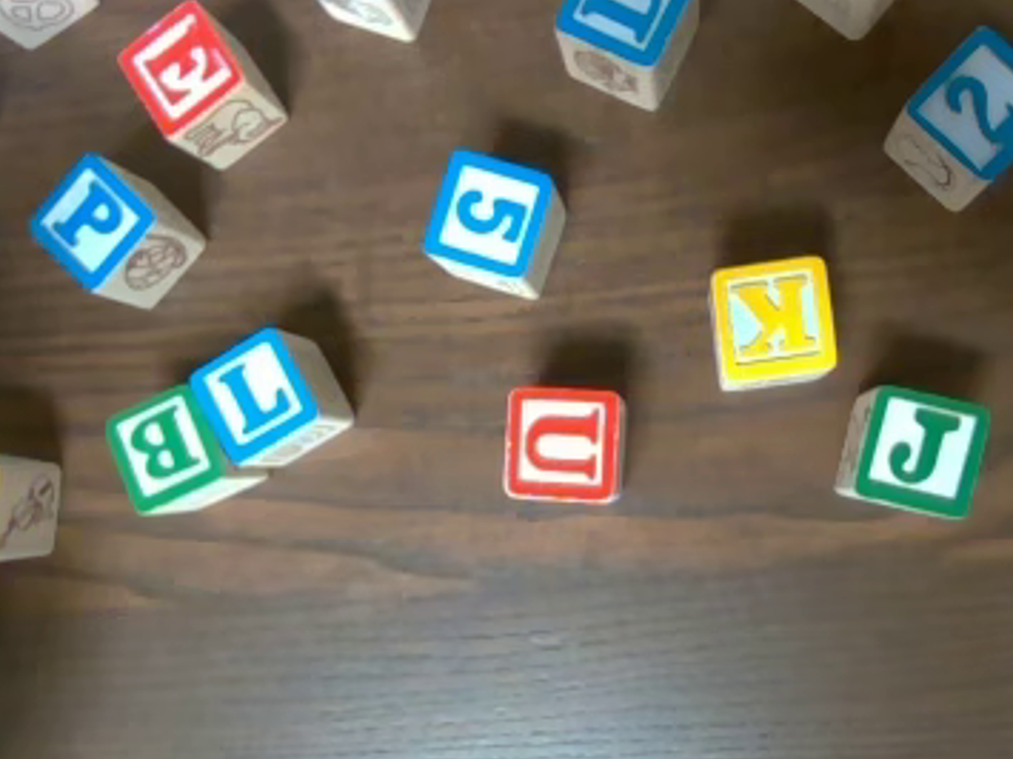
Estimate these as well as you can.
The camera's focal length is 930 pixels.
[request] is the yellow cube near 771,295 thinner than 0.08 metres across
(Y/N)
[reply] Y
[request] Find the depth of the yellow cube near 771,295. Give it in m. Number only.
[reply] 0.244
